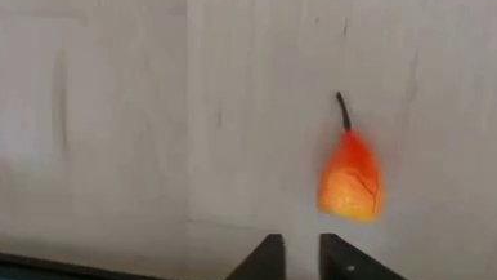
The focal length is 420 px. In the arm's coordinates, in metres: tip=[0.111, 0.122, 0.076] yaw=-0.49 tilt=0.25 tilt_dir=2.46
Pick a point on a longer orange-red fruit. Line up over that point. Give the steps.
Longer orange-red fruit: at (350, 191)
Where the gripper would land: (323, 178)
Error right in the picture ≈ 0.011 m
Error up in the picture ≈ -0.003 m
Picture right, in the arm's axes = (cos(yaw), sin(yaw)) = (cos(-0.49), sin(-0.49)) = (0.882, -0.471)
Picture up, in the arm's axes = (-sin(yaw), cos(yaw)) = (0.471, 0.882)
Move = error right · picture right + error up · picture up = 0.011 · (0.882, -0.471) + (-0.003) · (0.471, 0.882) = (0.008, -0.008) m
Goal = tip + move = (0.111, 0.122) + (0.008, -0.008) = (0.119, 0.114) m
Distance to move = √(0.008² + (-0.008)²) = 0.011 m
Lined up before the move (within 0.02 m)? 0.011 < 0.02, so yes
